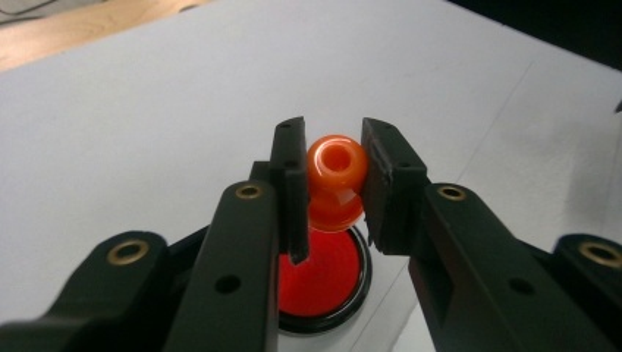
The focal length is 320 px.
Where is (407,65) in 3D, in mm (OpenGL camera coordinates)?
(92, 106, -303)

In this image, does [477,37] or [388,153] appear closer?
[388,153]

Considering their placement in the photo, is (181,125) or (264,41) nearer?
(181,125)

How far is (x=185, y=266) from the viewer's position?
0.070 meters

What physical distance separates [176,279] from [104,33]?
0.328m

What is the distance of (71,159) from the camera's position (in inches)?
7.39

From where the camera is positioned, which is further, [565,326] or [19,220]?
[19,220]

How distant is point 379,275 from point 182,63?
219 millimetres

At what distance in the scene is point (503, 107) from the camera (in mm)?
282

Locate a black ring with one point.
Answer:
[323, 282]

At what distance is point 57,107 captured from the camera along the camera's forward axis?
0.689ft

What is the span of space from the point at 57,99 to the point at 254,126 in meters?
0.134

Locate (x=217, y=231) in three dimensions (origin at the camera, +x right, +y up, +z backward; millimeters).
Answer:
(-18, -11, -63)

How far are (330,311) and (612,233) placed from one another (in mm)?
204

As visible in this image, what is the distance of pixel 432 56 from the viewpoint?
320 mm

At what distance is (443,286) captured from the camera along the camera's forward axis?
2.79 inches

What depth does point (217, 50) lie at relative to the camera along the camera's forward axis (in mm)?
275

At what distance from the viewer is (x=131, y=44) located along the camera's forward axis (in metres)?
0.262
